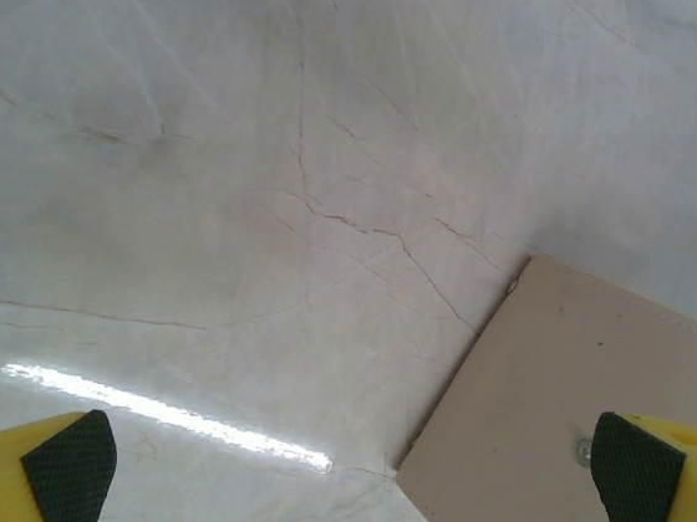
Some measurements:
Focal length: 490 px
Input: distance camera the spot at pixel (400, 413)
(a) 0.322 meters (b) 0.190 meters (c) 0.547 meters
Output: b
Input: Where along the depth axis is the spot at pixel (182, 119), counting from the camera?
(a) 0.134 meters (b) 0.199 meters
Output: a
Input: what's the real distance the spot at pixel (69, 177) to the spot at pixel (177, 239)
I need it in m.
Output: 0.032 meters
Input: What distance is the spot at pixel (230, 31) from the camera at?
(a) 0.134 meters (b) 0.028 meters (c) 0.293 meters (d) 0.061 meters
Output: a
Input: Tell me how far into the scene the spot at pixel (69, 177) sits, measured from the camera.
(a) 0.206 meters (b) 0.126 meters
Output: b
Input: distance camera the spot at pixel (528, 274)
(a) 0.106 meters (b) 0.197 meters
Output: b
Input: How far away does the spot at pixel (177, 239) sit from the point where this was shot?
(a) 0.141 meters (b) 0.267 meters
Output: a
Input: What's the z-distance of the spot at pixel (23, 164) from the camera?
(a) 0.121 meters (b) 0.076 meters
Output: a
